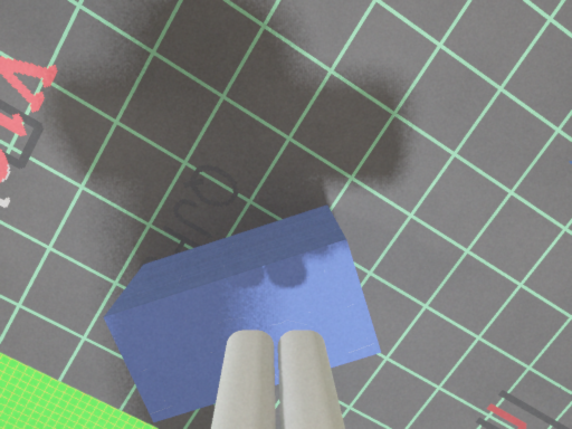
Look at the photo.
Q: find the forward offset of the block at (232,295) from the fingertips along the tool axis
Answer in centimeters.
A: 3.4
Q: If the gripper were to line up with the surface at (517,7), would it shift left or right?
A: right
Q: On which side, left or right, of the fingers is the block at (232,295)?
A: left
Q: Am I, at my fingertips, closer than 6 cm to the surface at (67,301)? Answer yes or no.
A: No
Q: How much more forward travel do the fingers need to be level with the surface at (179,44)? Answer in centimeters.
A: 8.5
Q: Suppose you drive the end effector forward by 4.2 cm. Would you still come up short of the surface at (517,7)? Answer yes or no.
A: Yes
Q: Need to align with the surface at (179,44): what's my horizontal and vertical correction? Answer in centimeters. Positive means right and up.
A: -3.9, 9.3
